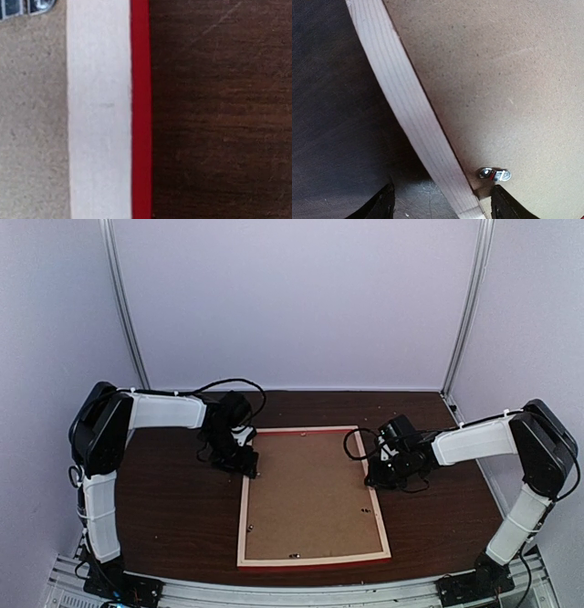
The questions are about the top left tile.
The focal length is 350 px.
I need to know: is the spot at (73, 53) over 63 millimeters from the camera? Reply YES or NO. YES
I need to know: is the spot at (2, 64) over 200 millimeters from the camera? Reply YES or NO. NO
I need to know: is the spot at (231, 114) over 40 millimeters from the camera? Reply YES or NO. YES
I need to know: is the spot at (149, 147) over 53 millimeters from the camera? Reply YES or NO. YES
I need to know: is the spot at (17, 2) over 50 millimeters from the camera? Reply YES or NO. YES
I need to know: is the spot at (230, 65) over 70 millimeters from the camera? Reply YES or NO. YES
